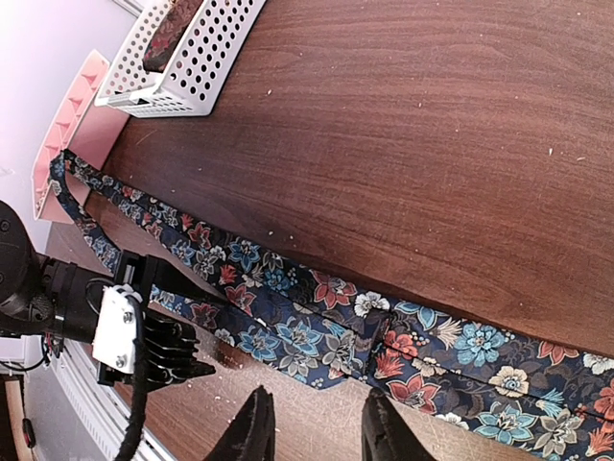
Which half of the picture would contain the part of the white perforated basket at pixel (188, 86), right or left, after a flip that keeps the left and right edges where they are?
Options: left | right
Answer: left
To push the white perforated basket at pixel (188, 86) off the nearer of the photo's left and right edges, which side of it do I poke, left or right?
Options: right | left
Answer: right
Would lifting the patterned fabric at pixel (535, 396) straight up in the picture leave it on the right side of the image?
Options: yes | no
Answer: yes
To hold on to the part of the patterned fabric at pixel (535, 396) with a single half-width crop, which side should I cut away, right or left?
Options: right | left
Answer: left
